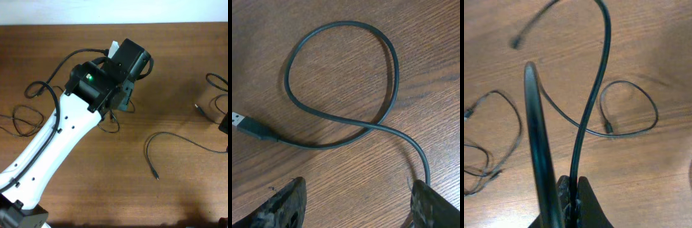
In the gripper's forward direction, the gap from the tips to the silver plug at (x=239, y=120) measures 10.3 cm.
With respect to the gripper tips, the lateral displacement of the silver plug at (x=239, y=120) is 11.7 cm left.
